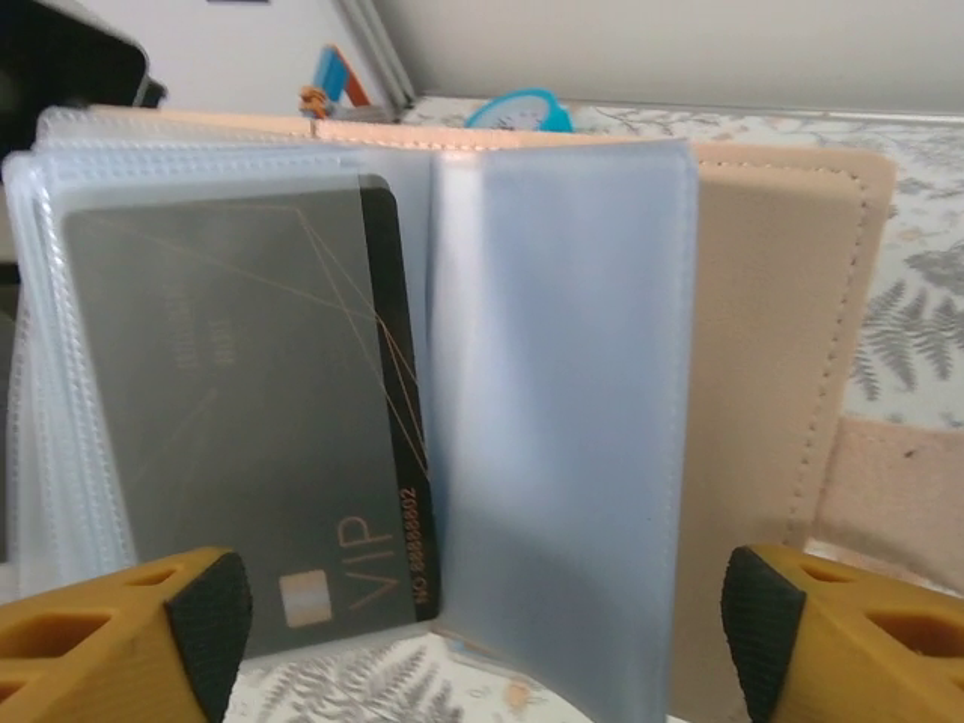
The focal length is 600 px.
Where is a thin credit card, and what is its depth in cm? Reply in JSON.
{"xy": [246, 320], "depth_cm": 10.3}
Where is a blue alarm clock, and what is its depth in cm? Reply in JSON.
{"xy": [530, 109], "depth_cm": 59.4}
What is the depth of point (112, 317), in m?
0.098
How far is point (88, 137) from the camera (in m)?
0.133
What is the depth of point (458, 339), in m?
0.107
